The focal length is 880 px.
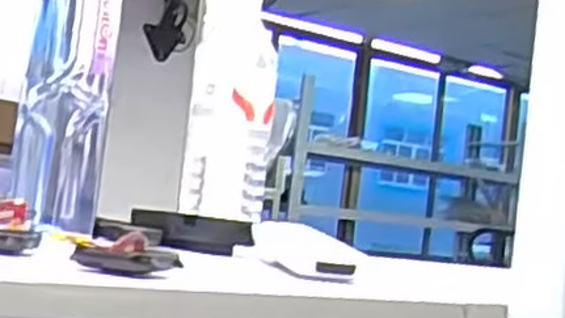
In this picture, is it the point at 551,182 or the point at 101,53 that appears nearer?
the point at 551,182

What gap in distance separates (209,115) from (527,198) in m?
0.310

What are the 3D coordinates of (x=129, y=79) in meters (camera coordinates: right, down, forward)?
(-0.465, -0.242, 2.686)

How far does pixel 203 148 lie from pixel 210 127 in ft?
0.059

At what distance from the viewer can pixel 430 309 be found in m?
0.459

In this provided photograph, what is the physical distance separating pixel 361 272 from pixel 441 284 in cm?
5.0

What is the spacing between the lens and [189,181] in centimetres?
72.3

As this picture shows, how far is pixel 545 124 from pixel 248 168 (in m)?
0.301

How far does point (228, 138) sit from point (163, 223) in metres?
0.099

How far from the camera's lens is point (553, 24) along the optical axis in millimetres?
482

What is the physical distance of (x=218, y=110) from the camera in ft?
2.348

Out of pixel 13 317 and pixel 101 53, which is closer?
pixel 13 317

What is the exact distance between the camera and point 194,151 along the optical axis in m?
0.721

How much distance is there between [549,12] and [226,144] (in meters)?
0.309

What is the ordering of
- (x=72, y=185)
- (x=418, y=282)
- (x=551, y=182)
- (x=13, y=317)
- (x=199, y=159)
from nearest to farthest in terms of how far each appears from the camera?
(x=13, y=317) < (x=551, y=182) < (x=418, y=282) < (x=72, y=185) < (x=199, y=159)

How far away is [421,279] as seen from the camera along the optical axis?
521mm

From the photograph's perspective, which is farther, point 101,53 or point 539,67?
point 101,53

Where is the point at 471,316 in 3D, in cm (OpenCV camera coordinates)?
(10.3, 8.6, 47.2)

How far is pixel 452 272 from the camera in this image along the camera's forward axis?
0.520 m

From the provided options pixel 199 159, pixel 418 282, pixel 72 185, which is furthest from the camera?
pixel 199 159

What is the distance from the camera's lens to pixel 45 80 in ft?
2.000

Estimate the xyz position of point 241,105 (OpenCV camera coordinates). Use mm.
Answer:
(-32, -43, 702)

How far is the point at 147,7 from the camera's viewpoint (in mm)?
2756
